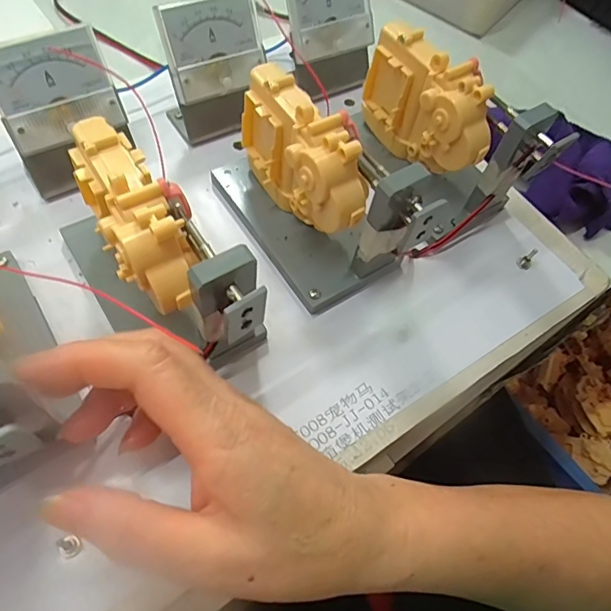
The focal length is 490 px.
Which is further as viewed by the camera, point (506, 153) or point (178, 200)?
point (506, 153)

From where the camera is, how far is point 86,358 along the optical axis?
0.555 ft

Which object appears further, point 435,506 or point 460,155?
point 460,155

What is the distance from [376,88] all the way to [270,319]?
17.4cm

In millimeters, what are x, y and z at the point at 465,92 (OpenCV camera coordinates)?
(90, -120, 274)

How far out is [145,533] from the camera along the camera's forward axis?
0.165 m

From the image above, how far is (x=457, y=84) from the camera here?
0.275m

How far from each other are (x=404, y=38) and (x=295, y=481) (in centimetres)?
25.8

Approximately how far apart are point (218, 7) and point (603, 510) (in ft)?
1.195

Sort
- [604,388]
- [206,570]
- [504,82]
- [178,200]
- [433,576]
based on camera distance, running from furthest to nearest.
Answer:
[604,388], [504,82], [178,200], [433,576], [206,570]

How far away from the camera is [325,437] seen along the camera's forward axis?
0.251m

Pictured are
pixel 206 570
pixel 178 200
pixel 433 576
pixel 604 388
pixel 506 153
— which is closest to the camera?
pixel 206 570

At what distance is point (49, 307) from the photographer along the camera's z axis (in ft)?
0.885

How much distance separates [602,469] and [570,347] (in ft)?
0.697

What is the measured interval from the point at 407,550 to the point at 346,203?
0.534ft

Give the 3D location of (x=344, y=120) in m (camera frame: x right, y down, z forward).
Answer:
(0.020, -0.095, 0.249)

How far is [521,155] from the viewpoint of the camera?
282 millimetres

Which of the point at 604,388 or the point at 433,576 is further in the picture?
the point at 604,388

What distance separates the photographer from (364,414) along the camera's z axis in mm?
259

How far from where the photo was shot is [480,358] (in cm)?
28.4

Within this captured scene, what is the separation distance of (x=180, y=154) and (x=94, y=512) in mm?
245

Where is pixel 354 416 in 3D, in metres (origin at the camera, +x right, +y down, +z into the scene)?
(0.026, 0.059, 0.258)

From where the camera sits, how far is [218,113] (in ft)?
1.074
